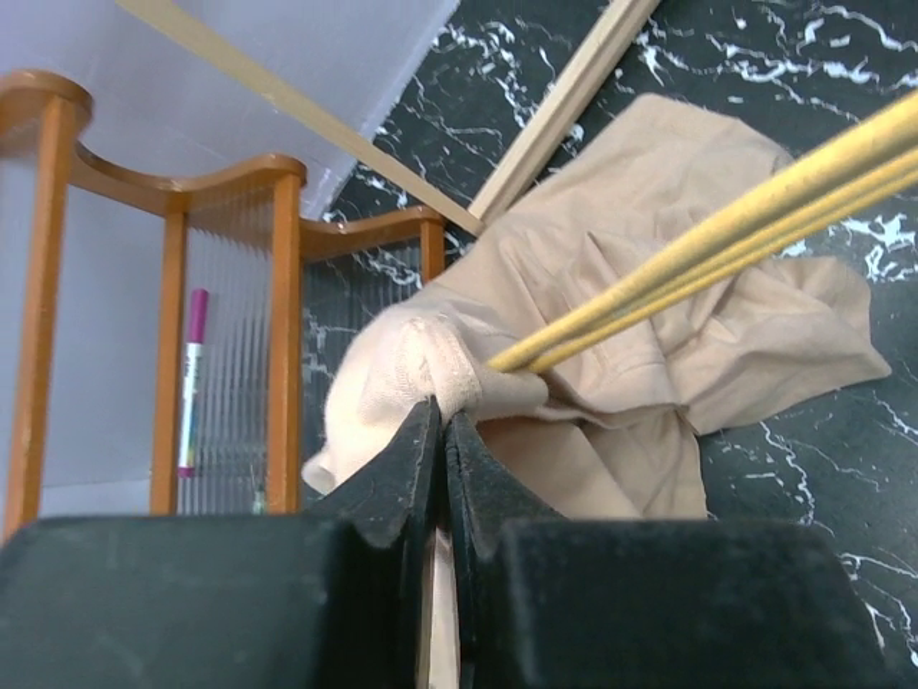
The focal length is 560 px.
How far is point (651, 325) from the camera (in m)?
0.337
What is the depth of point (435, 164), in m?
0.536
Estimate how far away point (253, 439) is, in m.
0.398
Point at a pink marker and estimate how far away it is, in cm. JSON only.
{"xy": [198, 297], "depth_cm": 42.8}
